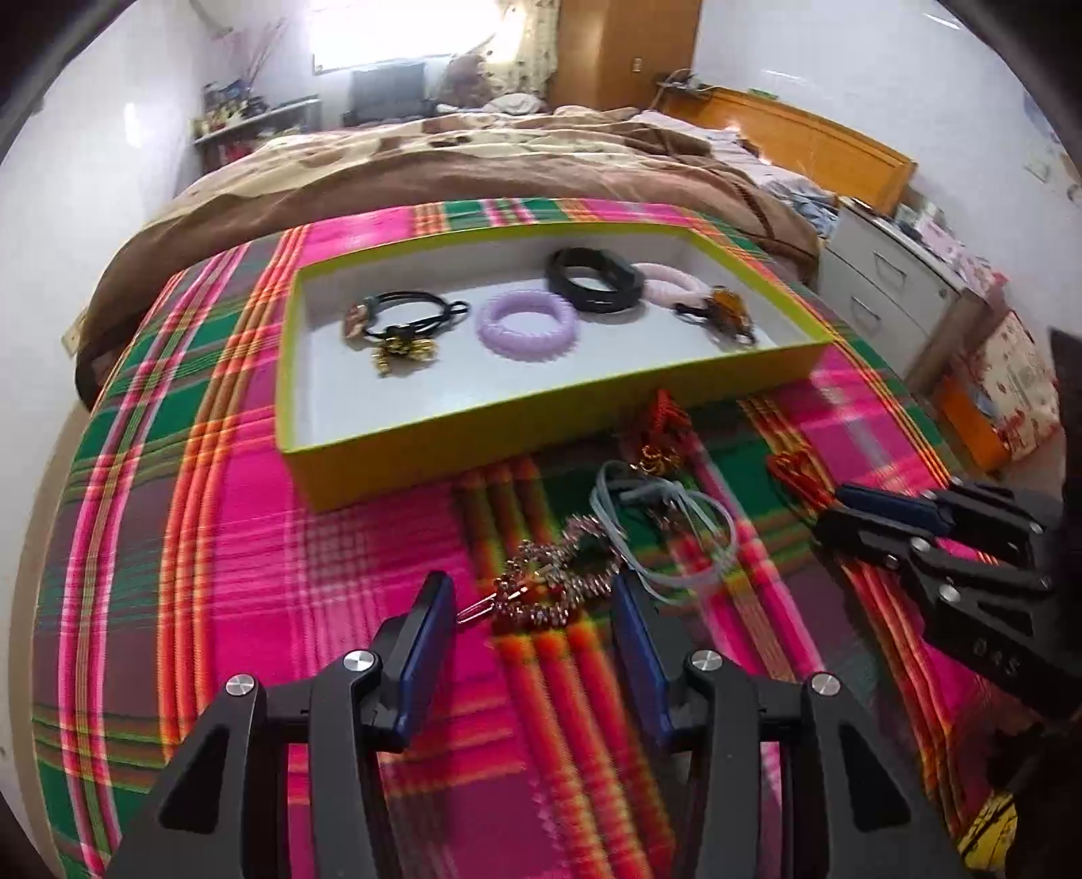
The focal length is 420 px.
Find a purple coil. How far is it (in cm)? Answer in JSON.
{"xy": [508, 343], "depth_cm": 19.0}
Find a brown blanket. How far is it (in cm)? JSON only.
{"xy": [580, 153], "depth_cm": 80.6}
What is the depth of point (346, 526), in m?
0.135
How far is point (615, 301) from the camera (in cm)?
21.6
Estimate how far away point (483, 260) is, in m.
0.232
